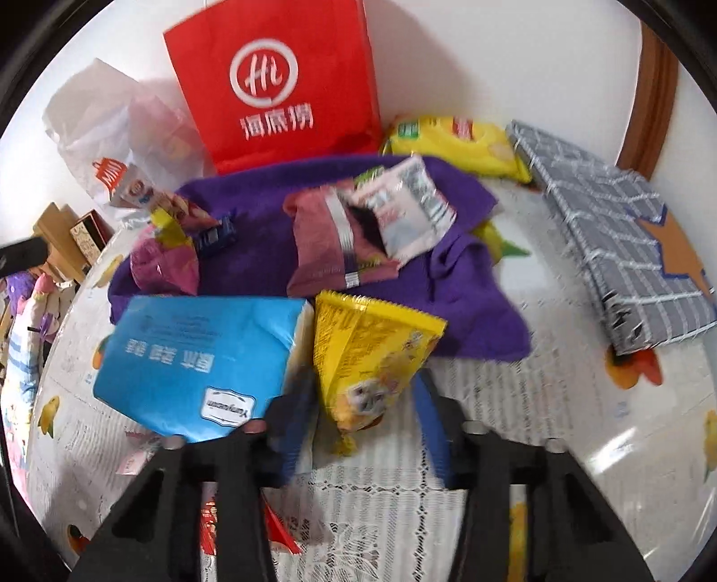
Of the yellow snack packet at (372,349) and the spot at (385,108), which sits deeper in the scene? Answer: It's the spot at (385,108).
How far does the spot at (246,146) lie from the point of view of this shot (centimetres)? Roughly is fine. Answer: Roughly 28cm.
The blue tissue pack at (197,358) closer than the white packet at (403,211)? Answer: Yes.
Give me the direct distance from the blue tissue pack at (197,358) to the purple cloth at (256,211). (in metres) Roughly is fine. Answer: Roughly 0.22m.
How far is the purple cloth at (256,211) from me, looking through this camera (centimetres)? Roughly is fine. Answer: About 29cm.
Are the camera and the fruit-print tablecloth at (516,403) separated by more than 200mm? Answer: No.
